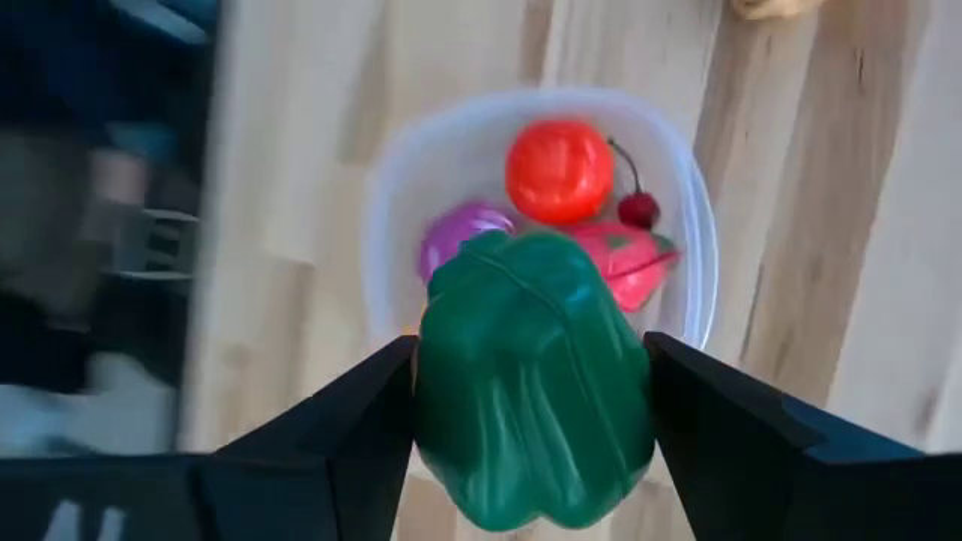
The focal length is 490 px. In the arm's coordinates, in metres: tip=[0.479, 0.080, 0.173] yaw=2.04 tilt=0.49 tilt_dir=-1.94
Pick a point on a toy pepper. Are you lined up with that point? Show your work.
Toy pepper: pixel (532, 420)
Going straight down, the gripper lands at: (537, 355)
Error right in the image ≈ 0.005 m
Error up in the image ≈ -0.007 m
Image right, in the arm's axes = (cos(yaw), sin(yaw)) = (cos(2.04), sin(2.04)) = (-0.452, 0.892)
Image up, in the arm's axes = (-sin(yaw), cos(yaw)) = (-0.892, -0.452)
Move = error right · image right + error up · image up = 0.005 · (-0.452, 0.892) + (-0.007) · (-0.892, -0.452) = (0.004, 0.008) m
Target = tip + move = (0.479, 0.080) + (0.004, 0.008) = (0.483, 0.088) m
Length of the move = √(0.004² + 0.008²) = 0.009 m
Lined up (within 0.02 m)? 0.009 < 0.02, so yes
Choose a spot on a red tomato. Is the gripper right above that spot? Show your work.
Red tomato: pixel (559, 175)
Going straight down, the gripper lands at: (537, 355)
Error right in the image ≈ -0.019 m (measured parallel to the ground, though from here the point appears right of the landing spot)
Error up in the image ≈ 0.064 m
Image right, in the arm's axes = (cos(yaw), sin(yaw)) = (cos(2.04), sin(2.04)) = (-0.452, 0.892)
Image up, in the arm's axes = (-sin(yaw), cos(yaw)) = (-0.892, -0.452)
Move = error right · image right + error up · image up = -0.019 · (-0.452, 0.892) + 0.064 · (-0.892, -0.452) = (-0.049, -0.046) m
Target = tip + move = (0.479, 0.080) + (-0.049, -0.046) = (0.430, 0.034) m
Length of the move = √((-0.049)² + (-0.046)²) = 0.067 m
Lined up (within 0.02 m)? 0.067 ≥ 0.02, so no
